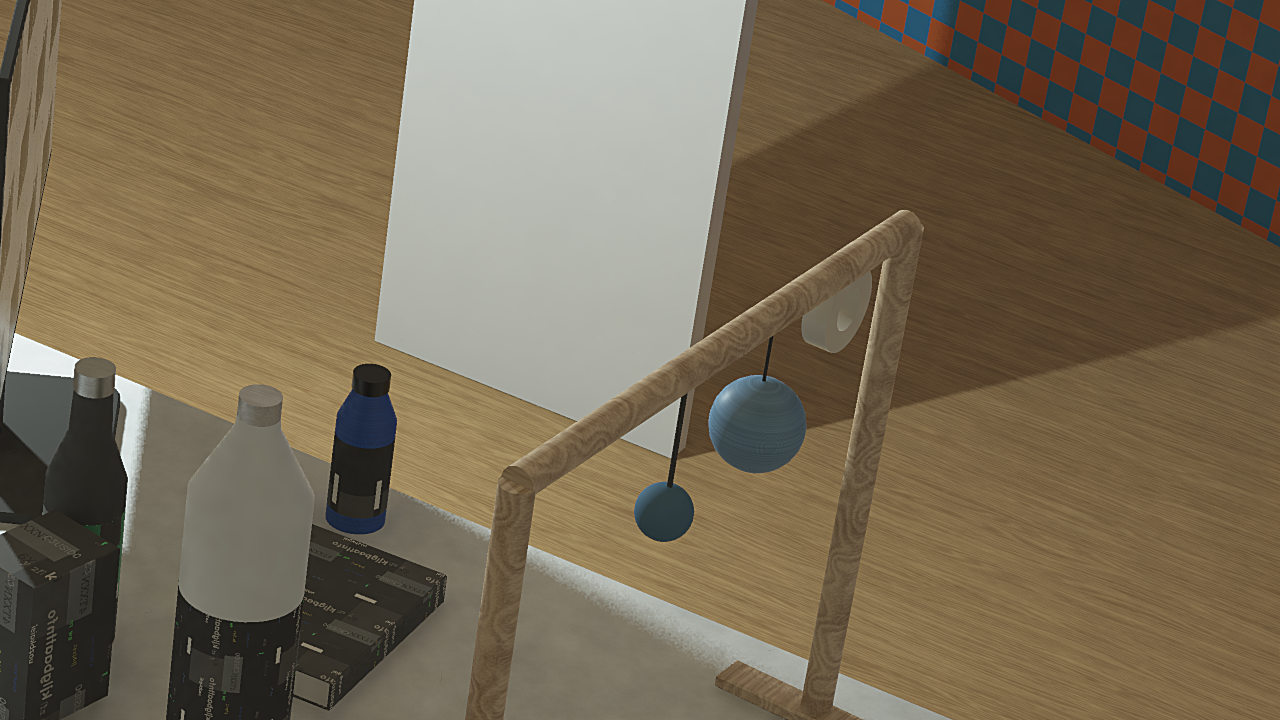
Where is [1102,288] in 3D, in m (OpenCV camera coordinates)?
(0.608, -0.094, 5.243)

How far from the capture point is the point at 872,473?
2897 mm

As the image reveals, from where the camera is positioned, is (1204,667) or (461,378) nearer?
(1204,667)

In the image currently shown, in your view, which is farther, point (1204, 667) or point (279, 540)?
point (1204, 667)

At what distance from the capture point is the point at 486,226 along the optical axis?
4707 mm

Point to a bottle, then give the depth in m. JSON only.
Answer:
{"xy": [242, 572], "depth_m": 2.730}

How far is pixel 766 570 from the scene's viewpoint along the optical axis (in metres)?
4.527

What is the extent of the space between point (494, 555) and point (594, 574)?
0.707 meters

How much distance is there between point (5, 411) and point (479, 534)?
40.0 cm

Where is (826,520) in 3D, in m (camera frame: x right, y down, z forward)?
(0.217, 0.187, 4.639)

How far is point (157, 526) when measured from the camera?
3128mm

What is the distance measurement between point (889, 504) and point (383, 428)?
165.4 cm

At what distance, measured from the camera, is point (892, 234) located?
277.2 centimetres

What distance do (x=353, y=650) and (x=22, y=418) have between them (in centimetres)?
41.6

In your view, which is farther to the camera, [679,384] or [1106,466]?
[1106,466]

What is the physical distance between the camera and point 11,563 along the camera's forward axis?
282.1 cm

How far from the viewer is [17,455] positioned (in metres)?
3.173

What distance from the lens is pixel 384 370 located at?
3118mm
